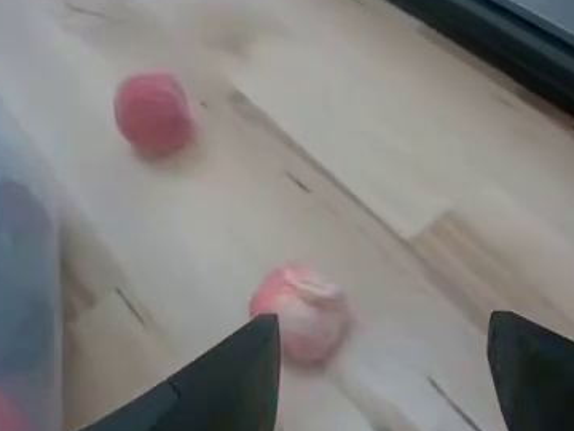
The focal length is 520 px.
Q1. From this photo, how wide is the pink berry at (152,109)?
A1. 3.0 cm

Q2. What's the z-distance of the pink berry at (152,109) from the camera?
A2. 21.3 cm

